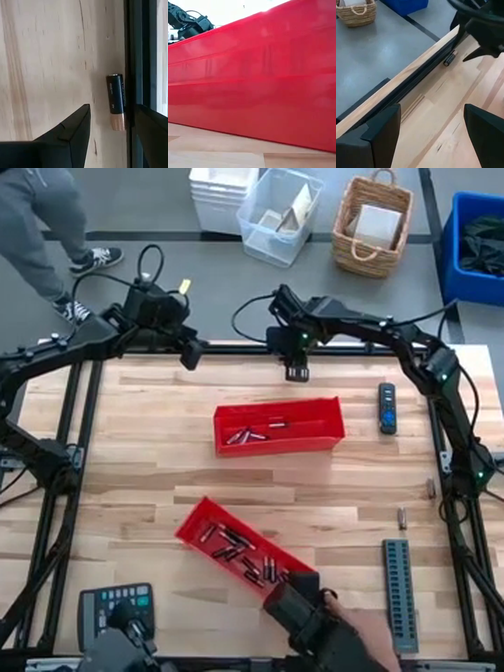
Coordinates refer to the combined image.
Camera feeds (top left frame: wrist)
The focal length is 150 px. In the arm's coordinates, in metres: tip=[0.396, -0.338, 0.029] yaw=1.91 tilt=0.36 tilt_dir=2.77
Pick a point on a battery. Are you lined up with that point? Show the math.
Battery: at (116, 101)
Where the gripper would land: (106, 102)
Gap right in the picture ≈ 0.007 m
Gap up in the picture ≈ 0.002 m
Picture right, in the arm's axes = (cos(yaw), sin(yaw)) = (cos(1.91), sin(1.91)) = (-0.333, 0.943)
Picture up, in the arm's axes = (-sin(yaw), cos(yaw)) = (-0.943, -0.333)
Move = gap right × picture right + gap up × picture up = 0.007 × (-0.333, 0.943) + 0.002 × (-0.943, -0.333) = (-0.004, 0.006) m
Goal = tip + move = (0.396, -0.338) + (-0.004, 0.006) = (0.392, -0.332) m
Length of the move = √((-0.004)² + 0.006²) = 0.007 m
Lined up (within 0.02 m)? 0.007 < 0.02, so yes
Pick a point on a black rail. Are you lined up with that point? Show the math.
Black rail: at (130, 61)
Where the gripper would land: (106, 102)
Gap right in the picture ≈ 0.021 m
Gap up in the picture ≈ 0.036 m
Picture right, in the arm's axes = (cos(yaw), sin(yaw)) = (cos(1.91), sin(1.91)) = (-0.333, 0.943)
Picture up, in the arm's axes = (-sin(yaw), cos(yaw)) = (-0.943, -0.333)
Move = gap right × picture right + gap up × picture up = 0.021 × (-0.333, 0.943) + 0.036 × (-0.943, -0.333) = (-0.041, 0.008) m
Goal = tip + move = (0.396, -0.338) + (-0.041, 0.008) = (0.355, -0.330) m
Length of the move = √((-0.041)² + 0.008²) = 0.042 m
Lined up (within 0.02 m)? 0.042 ≥ 0.02, so no
